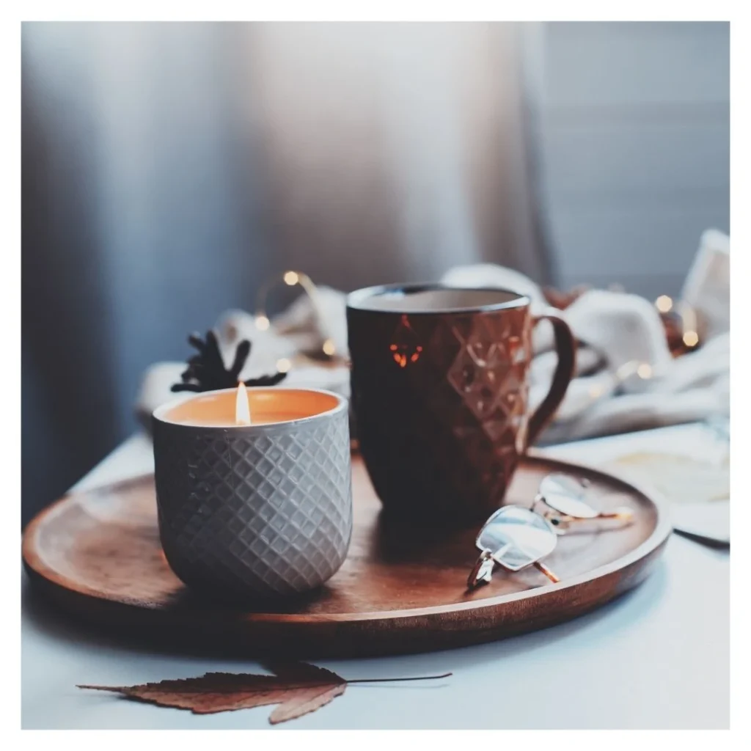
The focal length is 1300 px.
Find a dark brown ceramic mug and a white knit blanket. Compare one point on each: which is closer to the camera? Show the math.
Dark brown ceramic mug: at (446, 394), depth ≈ 65.8 cm
White knit blanket: at (591, 320), depth ≈ 100.5 cm
Depths: 65.8 < 100.5
Answer: dark brown ceramic mug
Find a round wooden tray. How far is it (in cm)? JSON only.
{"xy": [366, 587], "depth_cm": 60.5}
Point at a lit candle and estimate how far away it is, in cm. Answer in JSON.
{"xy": [253, 490], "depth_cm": 56.5}
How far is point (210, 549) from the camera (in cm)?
57.0
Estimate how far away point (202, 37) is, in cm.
140.8
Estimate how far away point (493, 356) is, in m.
0.66
